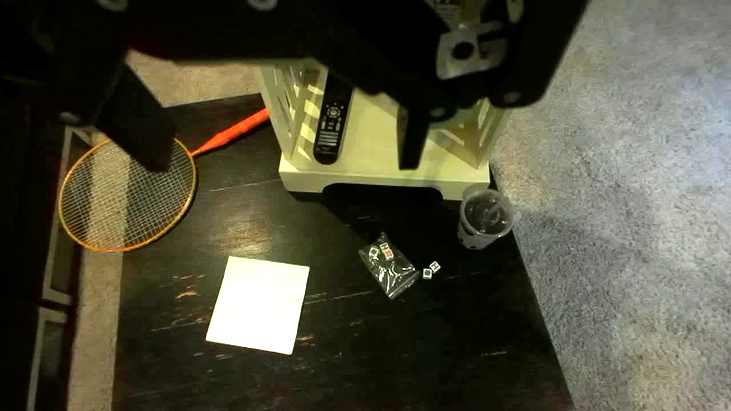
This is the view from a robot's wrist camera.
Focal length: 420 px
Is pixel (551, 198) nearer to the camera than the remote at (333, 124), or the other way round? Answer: The remote at (333, 124), by the look of it.
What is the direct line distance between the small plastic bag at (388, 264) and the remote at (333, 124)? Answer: I get 30.0 cm.
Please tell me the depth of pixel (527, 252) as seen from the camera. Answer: 129.1 cm from the camera.
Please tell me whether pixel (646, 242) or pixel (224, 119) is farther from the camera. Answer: Pixel (646, 242) is further away.
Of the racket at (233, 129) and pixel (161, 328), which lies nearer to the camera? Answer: Pixel (161, 328), I think.
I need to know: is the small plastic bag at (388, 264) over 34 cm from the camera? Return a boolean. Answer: True
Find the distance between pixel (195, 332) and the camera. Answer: Close to 77.7 cm.
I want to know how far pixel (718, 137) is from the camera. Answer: Its depth is about 143.4 cm.
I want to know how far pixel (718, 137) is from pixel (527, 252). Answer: approx 81.5 cm
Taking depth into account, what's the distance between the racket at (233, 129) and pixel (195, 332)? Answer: It comes to 42.6 cm.
